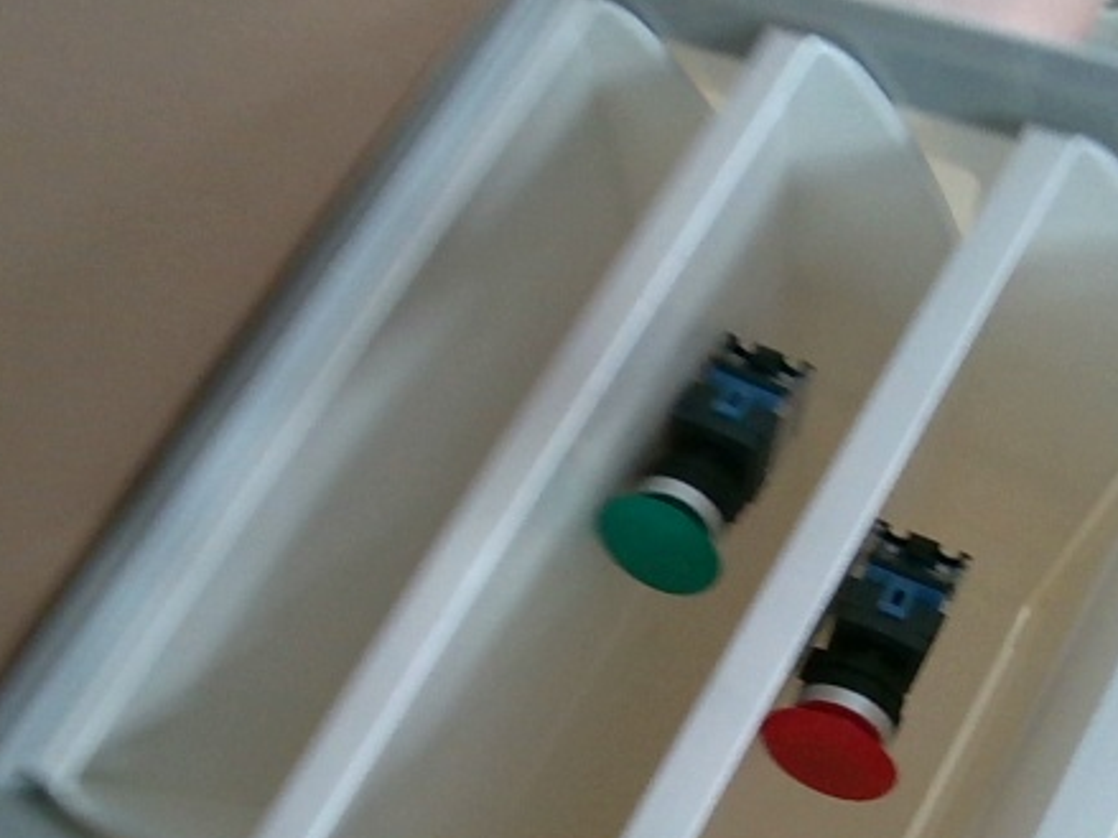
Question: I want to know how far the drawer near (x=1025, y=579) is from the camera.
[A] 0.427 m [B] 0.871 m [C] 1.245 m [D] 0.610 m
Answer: A

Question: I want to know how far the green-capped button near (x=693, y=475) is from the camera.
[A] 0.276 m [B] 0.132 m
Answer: A

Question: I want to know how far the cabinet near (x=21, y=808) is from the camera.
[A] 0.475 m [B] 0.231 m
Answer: B

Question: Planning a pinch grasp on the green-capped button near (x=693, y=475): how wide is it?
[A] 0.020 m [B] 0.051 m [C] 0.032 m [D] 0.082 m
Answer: C

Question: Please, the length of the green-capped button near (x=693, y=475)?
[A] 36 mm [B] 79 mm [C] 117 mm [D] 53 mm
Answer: B

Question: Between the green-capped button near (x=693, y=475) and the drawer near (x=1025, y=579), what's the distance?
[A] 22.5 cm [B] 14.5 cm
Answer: A

